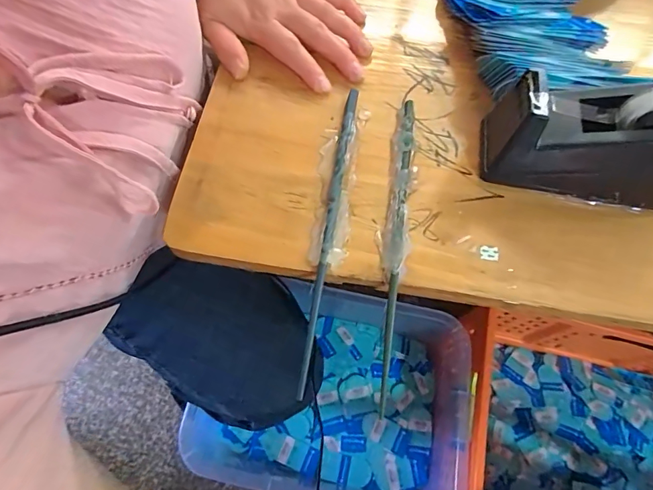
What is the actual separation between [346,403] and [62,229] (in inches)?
24.96

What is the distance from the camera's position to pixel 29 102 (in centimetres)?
19.1

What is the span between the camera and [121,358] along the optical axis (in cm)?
94.1

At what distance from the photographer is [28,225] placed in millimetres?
209

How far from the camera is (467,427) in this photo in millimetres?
647

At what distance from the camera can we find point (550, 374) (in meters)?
0.882

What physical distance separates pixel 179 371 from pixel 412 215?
0.361 meters

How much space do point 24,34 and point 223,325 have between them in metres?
0.374

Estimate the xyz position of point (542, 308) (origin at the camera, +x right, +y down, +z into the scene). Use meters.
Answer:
(0.146, 0.043, 0.265)

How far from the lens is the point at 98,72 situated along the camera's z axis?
22.4 centimetres

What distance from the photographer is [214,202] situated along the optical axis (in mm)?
283

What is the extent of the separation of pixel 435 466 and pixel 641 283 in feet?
1.917

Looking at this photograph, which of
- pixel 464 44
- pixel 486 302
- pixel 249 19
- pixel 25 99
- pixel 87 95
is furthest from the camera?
pixel 464 44

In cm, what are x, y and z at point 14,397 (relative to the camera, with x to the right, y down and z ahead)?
(-17.7, 8.6, 22.1)

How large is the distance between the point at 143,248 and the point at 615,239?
357 millimetres

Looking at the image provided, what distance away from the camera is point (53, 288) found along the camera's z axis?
0.240m

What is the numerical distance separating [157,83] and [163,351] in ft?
1.093

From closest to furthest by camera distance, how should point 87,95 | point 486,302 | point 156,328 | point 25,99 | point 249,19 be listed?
point 25,99 < point 87,95 < point 486,302 < point 249,19 < point 156,328

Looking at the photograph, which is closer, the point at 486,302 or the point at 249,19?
the point at 486,302

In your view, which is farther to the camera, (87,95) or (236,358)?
(236,358)

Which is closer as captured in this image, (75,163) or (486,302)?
(75,163)

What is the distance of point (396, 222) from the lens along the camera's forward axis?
276mm

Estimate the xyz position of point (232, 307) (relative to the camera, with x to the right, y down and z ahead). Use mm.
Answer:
(-125, 83, 520)
